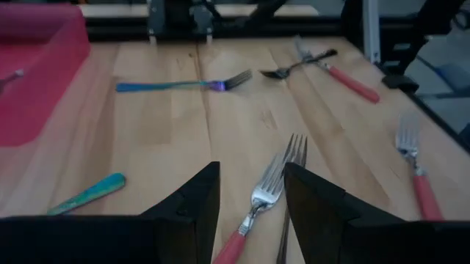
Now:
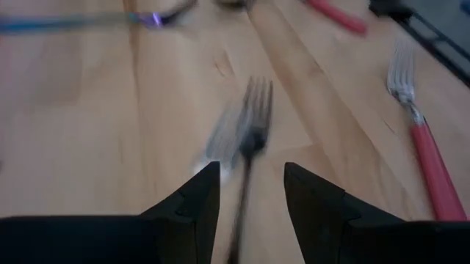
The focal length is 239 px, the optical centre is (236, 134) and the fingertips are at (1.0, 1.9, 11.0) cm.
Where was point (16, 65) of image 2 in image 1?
[129, 114]
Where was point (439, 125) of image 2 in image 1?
[437, 177]
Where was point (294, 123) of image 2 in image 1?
[323, 170]
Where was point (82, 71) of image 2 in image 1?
[171, 120]
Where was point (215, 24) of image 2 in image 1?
[262, 90]
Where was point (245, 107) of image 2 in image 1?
[286, 157]
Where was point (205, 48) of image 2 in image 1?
[255, 107]
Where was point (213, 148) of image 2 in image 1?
[265, 184]
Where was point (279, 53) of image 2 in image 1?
[310, 114]
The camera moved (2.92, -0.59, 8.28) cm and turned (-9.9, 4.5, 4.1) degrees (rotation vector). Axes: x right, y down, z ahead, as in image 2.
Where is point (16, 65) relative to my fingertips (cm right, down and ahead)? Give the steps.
In image 1: (129, 114)
Lens distortion: small
Without the rotation = (129, 114) rotated by (9.9, -4.5, -4.1) degrees = (99, 79)
Shift in x = 99 − 16 = 83 px
Pixels from centre = 99 − 236 = -137 px
Depth = (focal length × move right − pixels from centre × move ahead) / shift = (239 × 2.92 − (-137) × 8.28) / 83 = (697.88 − (-1134.36)) / 83 = 1832.24 / 83 = 22.1 cm
Right of the camera ≈ -20.7 cm
Down from the camera ≈ -6.4 cm
Offset = (right, down, depth) − fingertips = (-20.7, -6.4, 22.1) − (1.0, 1.9, 11.0) = (-21.7, -8.3, 11.1) cm
If I closed now, would that point be between the fingertips? no
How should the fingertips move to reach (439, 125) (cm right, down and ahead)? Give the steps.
In image 1: (437, 177)
Lens distortion: small
Without the rotation = (437, 177) rotated by (9.9, -4.5, -4.1) degrees = (406, 121)
Shift in x = 406 − 439 = -33 px
Pixels from centre = 406 − 236 = 170 px
Depth = (focal length × move right − pixels from centre × move ahead) / shift = (239 × 2.92 − 170 × 8.28) / (-33) = (697.88 − 1407.6) / (-33) = -709.72 / (-33) = 21.5 cm
Right of the camera ≈ 18.6 cm
Down from the camera ≈ -0.9 cm
Offset = (right, down, depth) − fingertips = (18.6, -0.9, 21.5) − (1.0, 1.9, 11.0) = (17.6, -2.8, 10.5) cm
If I closed now, would that point be between the fingertips? no
